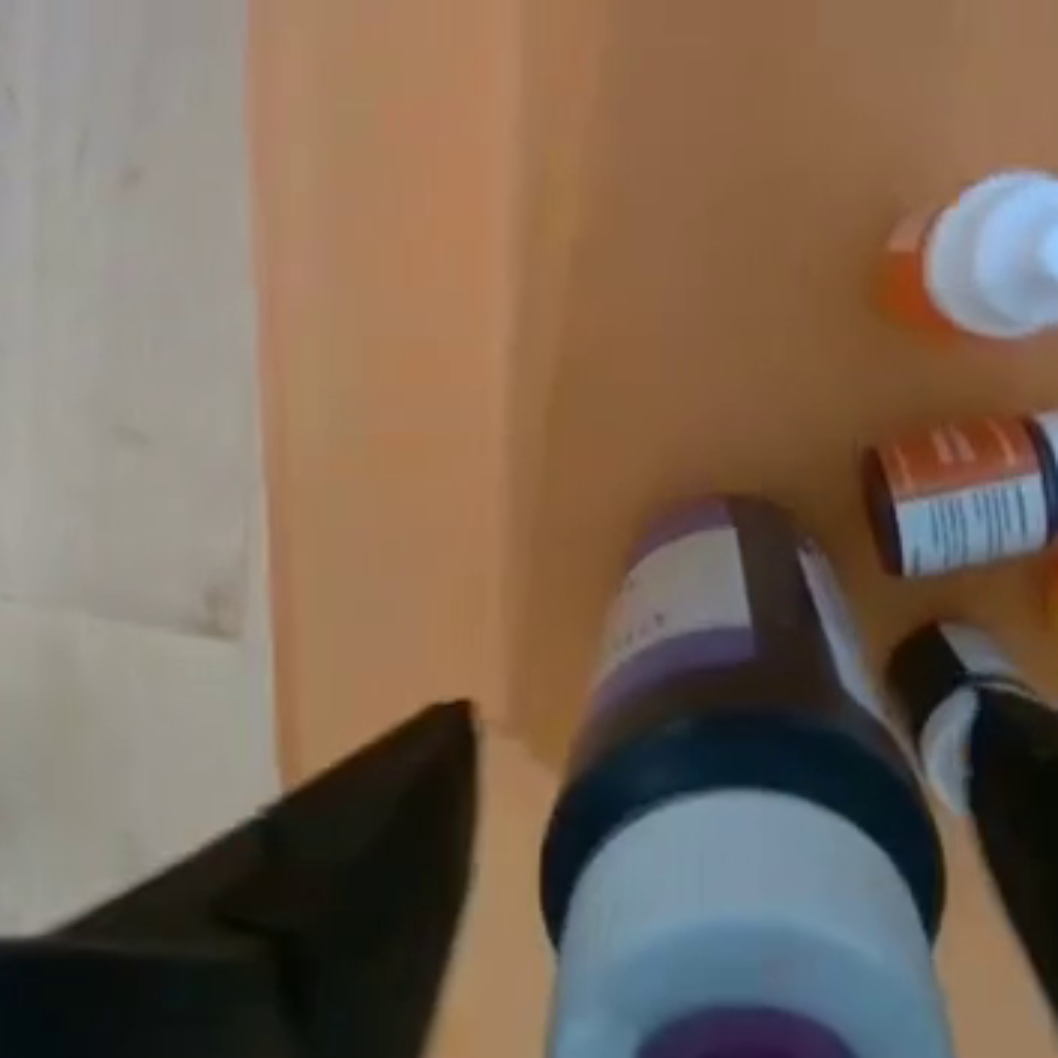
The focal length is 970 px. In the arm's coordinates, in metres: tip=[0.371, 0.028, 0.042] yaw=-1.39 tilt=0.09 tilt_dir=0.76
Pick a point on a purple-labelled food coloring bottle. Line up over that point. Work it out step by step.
Purple-labelled food coloring bottle: pixel (738, 786)
Where the gripper would land: (715, 718)
Offset right in the picture ≈ 0.001 m
Offset up in the picture ≈ 0.009 m, ignoring height (the point only appears below the landing spot because of the viewpoint)
Picture right, in the arm's axes = (cos(yaw), sin(yaw)) = (cos(-1.39), sin(-1.39)) = (0.180, -0.984)
Picture up, in the arm's axes = (-sin(yaw), cos(yaw)) = (0.984, 0.180)
Move = offset right · picture right + offset up · picture up = 0.001 · (0.180, -0.984) + 0.009 · (0.984, 0.180) = (0.009, 0.001) m
Goal = tip + move = (0.371, 0.028) + (0.009, 0.001) = (0.380, 0.029) m
Length of the move = √(0.009² + 0.001²) = 0.009 m
Lined up to begin with (within 0.02 m)? 0.009 < 0.02, so yes
